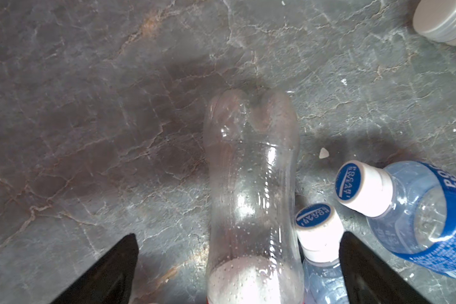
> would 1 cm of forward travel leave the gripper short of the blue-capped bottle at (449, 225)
Yes.
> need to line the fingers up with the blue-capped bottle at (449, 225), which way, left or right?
Right.
